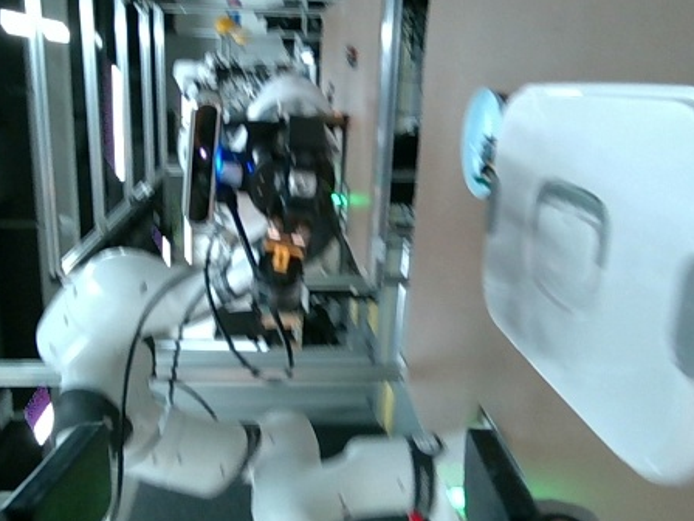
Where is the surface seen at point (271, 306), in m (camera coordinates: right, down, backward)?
(-0.067, 0.040, -0.534)

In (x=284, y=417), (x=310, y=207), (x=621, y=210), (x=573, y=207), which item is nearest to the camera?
(x=621, y=210)

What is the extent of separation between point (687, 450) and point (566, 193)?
0.665ft

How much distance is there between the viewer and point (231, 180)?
521mm

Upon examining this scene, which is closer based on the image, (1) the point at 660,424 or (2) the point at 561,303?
(1) the point at 660,424

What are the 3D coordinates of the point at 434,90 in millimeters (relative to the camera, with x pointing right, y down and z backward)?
(206, -402, -1401)

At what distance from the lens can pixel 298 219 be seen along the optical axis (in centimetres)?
50.0

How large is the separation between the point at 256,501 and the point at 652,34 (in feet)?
2.392

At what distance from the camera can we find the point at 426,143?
1.459 metres

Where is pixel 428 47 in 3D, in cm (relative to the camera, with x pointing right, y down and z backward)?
(20.0, -52.7, -145.4)

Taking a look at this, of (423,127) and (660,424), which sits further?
(423,127)

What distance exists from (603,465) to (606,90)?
45.6 centimetres

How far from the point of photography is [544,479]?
831 millimetres

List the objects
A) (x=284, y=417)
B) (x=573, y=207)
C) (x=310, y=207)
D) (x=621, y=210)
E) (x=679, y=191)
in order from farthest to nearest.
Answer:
(x=284, y=417) > (x=310, y=207) > (x=573, y=207) > (x=621, y=210) > (x=679, y=191)

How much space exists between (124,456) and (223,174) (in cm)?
39.0

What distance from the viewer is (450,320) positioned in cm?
126.5

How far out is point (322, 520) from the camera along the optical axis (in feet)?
2.639

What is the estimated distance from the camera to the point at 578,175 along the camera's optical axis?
0.450 m

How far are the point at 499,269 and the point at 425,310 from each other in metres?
0.866

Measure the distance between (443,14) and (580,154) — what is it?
99.6cm

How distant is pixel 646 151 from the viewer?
36.8 centimetres

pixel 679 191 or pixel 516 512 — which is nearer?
pixel 516 512

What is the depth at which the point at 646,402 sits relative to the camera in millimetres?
372
